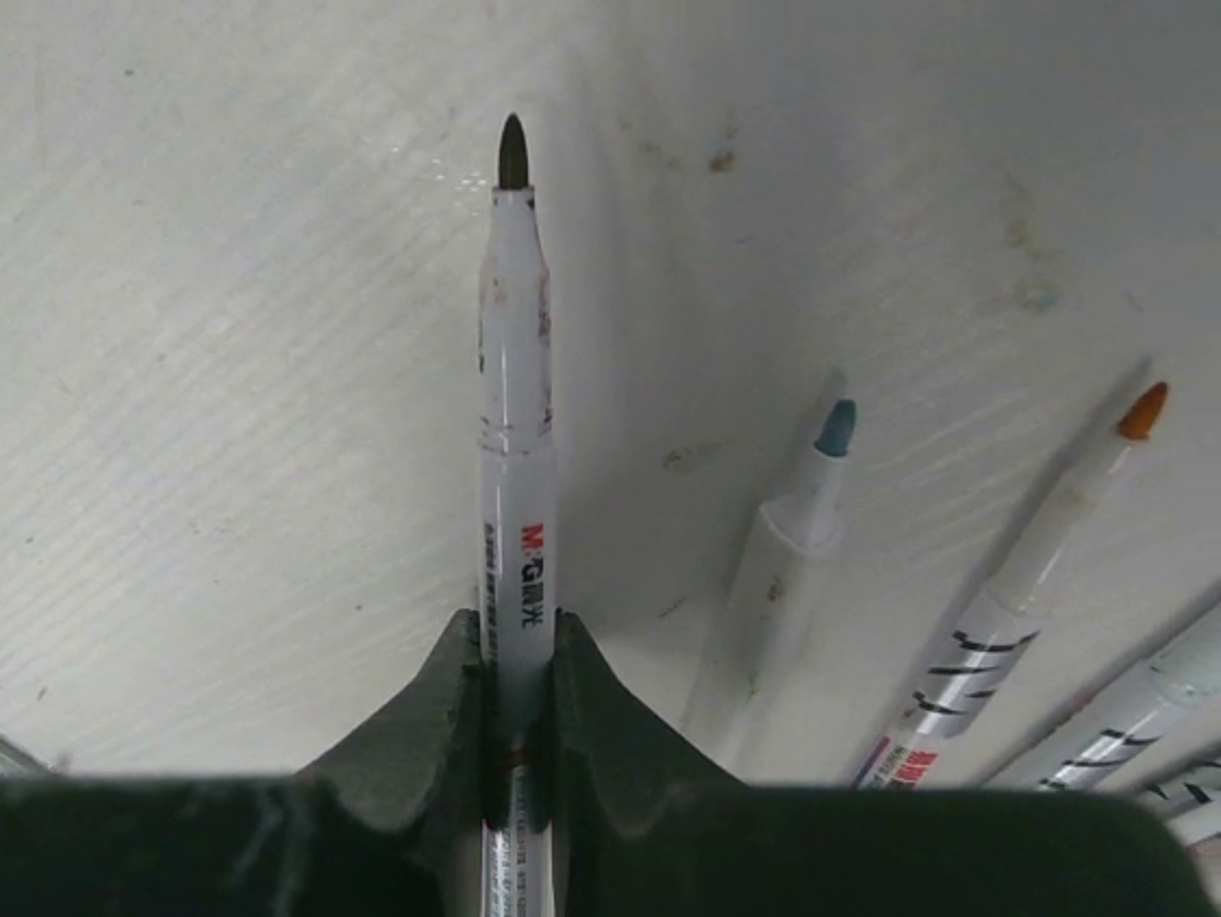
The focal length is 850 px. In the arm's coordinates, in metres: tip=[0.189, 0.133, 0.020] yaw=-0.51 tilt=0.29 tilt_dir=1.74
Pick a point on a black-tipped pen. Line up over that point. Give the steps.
Black-tipped pen: at (513, 168)
Spot straight below the gripper: (523, 618)
Error right in the picture ≈ -0.001 m
Error up in the picture ≈ 0.079 m
Picture right, in the arm's axes = (cos(yaw), sin(yaw)) = (cos(-0.51), sin(-0.51)) = (0.873, -0.488)
Picture up, in the arm's axes = (-sin(yaw), cos(yaw)) = (0.488, 0.873)
Move = error right × picture right + error up × picture up = -0.001 × (0.873, -0.488) + 0.079 × (0.488, 0.873) = (0.038, 0.069) m
Target = tip + move = (0.189, 0.133) + (0.038, 0.069) = (0.227, 0.202) m
Length of the move = √(0.038² + 0.069²) = 0.079 m
Lined up before moving (within 0.02 m)? 0.079 ≥ 0.02, so no
